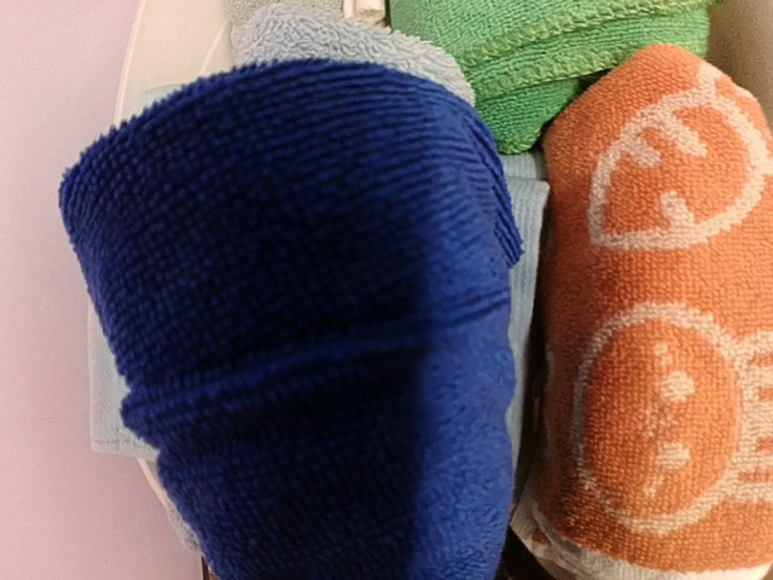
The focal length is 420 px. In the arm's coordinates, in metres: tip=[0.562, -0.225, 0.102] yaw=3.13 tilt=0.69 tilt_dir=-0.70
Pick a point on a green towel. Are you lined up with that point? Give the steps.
Green towel: at (550, 47)
Spot straight below the gripper: (399, 500)
Error right in the image: about 0.041 m
Error up in the image: about 0.113 m
Image right, in the arm's axes = (cos(yaw), sin(yaw)) = (cos(3.13), sin(3.13)) = (-1.000, 0.012)
Image up, in the arm's axes = (-sin(yaw), cos(yaw)) = (-0.012, -1.000)
Move = error right * image right + error up * image up = 0.041 * (-1.000, 0.012) + 0.113 * (-0.012, -1.000) = (-0.042, -0.113) m
Target = tip + move = (0.562, -0.225) + (-0.042, -0.113) = (0.520, -0.338) m
Distance to move = sqrt((-0.042)^2 + (-0.113)^2) = 0.121 m
Lined up (within 0.02 m)? 0.121 >= 0.02, so no
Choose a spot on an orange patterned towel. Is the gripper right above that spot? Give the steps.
Orange patterned towel: at (657, 301)
Spot straight below the gripper: (399, 500)
Error right in the image: about 0.059 m
Error up in the image: about 0.051 m
Image right, in the arm's axes = (cos(yaw), sin(yaw)) = (cos(3.13), sin(3.13)) = (-1.000, 0.012)
Image up, in the arm's axes = (-sin(yaw), cos(yaw)) = (-0.012, -1.000)
Move = error right * image right + error up * image up = 0.059 * (-1.000, 0.012) + 0.051 * (-0.012, -1.000) = (-0.060, -0.050) m
Target = tip + move = (0.562, -0.225) + (-0.060, -0.050) = (0.502, -0.275) m
Distance to move = sqrt((-0.060)^2 + (-0.050)^2) = 0.078 m
Lined up (within 0.02 m)? 0.078 >= 0.02, so no
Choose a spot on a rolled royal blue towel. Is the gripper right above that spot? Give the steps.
Rolled royal blue towel: at (301, 351)
Spot straight below the gripper: (399, 500)
Error right in the image: about 0.013 m, ignoring height (the point only appears left of the landing spot because of the viewpoint)
Error up in the image: about 0.046 m
Image right, in the arm's axes = (cos(yaw), sin(yaw)) = (cos(3.13), sin(3.13)) = (-1.000, 0.012)
Image up, in the arm's axes = (-sin(yaw), cos(yaw)) = (-0.012, -1.000)
Move = error right * image right + error up * image up = 0.013 * (-1.000, 0.012) + 0.046 * (-0.012, -1.000) = (-0.014, -0.046) m
Target = tip + move = (0.562, -0.225) + (-0.014, -0.046) = (0.548, -0.271) m
Distance to move = sqrt((-0.014)^2 + (-0.046)^2) = 0.048 m
Lined up (within 0.02 m)? 0.048 >= 0.02, so no
